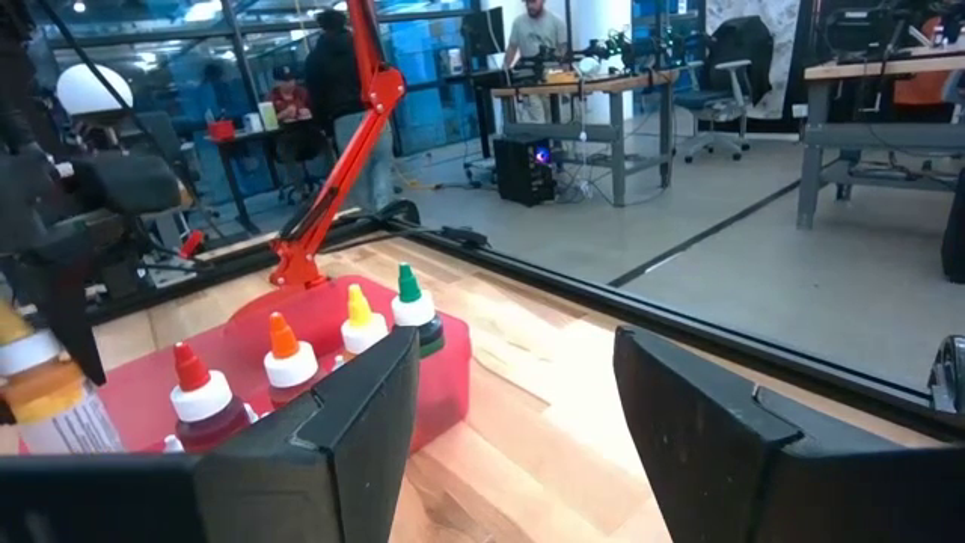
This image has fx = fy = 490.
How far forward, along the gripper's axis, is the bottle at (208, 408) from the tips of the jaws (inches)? 4.7 in
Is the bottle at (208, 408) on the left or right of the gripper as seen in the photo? left
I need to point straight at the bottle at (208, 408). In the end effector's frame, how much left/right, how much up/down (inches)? left: 6.0 in and down: 4.0 in
